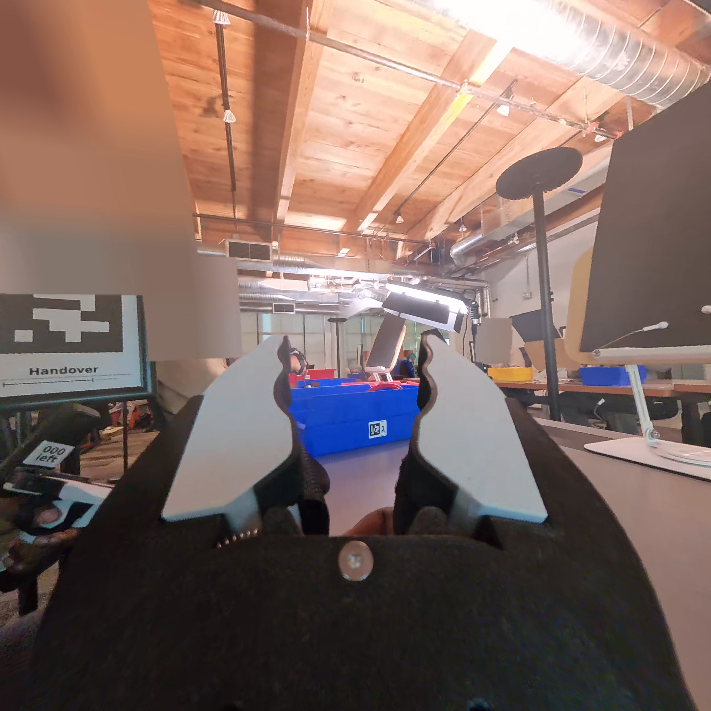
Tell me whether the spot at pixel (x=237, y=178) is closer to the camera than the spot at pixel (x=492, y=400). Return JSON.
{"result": false}
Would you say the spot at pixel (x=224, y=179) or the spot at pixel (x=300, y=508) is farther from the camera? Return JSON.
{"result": "spot at pixel (x=224, y=179)"}
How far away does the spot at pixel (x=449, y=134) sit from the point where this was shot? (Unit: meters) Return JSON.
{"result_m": 3.35}
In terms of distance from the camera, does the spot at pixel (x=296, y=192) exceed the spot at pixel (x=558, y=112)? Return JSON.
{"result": true}
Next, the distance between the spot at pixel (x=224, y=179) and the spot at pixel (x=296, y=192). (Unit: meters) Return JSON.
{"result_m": 0.95}
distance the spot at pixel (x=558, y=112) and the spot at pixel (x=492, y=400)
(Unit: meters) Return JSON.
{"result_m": 4.20}
